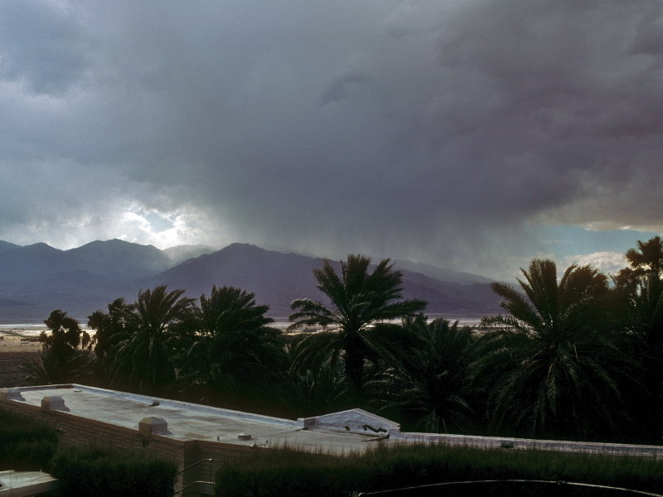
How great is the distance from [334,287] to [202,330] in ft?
22.6

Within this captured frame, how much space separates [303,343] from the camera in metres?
23.4

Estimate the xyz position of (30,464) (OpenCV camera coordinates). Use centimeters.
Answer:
(-690, 495, 1334)

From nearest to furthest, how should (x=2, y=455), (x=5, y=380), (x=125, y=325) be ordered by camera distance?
(x=2, y=455), (x=125, y=325), (x=5, y=380)

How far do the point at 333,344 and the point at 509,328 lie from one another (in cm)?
733

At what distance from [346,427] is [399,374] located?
6279 millimetres

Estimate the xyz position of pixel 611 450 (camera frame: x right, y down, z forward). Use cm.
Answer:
(516, 373, 1079)

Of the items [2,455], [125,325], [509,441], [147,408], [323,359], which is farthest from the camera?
[125,325]

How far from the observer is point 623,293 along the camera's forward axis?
18446 mm

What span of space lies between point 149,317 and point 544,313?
1858 cm

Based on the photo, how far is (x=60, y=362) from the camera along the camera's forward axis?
3268 centimetres

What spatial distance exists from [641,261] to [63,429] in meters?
32.0

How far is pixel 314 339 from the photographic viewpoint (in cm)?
2318

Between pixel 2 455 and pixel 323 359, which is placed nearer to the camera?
pixel 2 455

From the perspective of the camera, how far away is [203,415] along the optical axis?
17.7 metres

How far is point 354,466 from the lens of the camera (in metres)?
9.13

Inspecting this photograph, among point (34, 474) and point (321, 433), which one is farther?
point (321, 433)

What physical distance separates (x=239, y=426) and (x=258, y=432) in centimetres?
121

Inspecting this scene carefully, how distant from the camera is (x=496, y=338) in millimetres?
19304

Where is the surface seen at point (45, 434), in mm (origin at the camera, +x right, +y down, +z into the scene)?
(-7423, 4841, 15146)

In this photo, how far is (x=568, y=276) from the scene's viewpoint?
1852 centimetres

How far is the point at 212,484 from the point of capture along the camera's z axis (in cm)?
990

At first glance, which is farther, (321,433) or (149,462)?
(321,433)
